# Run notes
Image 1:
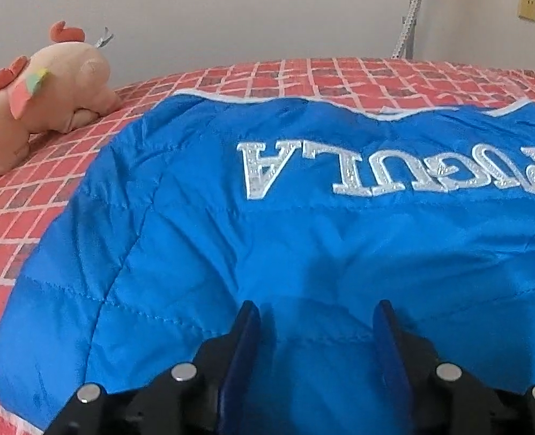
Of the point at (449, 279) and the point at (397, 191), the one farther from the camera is the point at (397, 191).
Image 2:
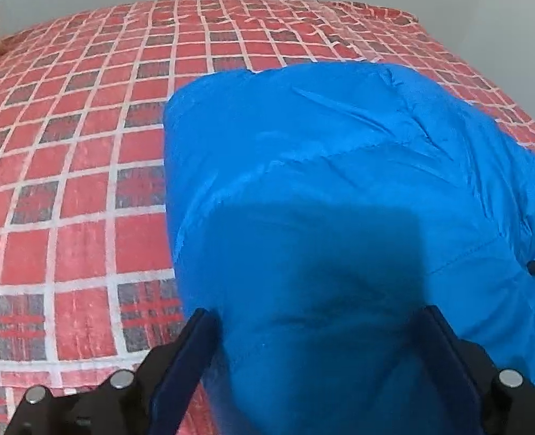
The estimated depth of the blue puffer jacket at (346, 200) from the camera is 136 millimetres.
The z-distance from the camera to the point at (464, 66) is 540 millimetres.
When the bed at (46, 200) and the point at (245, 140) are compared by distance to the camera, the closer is the point at (245, 140).
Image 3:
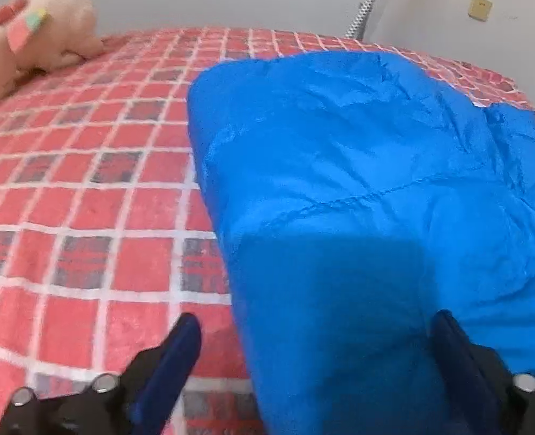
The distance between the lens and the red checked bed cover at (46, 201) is 234 millimetres.
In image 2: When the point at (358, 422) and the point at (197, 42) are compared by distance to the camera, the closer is the point at (358, 422).
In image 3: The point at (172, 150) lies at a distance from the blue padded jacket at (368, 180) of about 205 millimetres.
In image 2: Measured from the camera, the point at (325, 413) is 90 millimetres away.
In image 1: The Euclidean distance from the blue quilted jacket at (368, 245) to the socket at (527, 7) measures 1171 millimetres.
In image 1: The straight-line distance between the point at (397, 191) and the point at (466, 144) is 87 millimetres.
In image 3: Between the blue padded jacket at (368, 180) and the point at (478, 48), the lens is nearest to the blue padded jacket at (368, 180).
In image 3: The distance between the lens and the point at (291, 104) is 183 millimetres.
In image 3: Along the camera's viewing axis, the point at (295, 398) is 94 millimetres out.
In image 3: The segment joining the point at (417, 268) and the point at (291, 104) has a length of 117 millimetres.
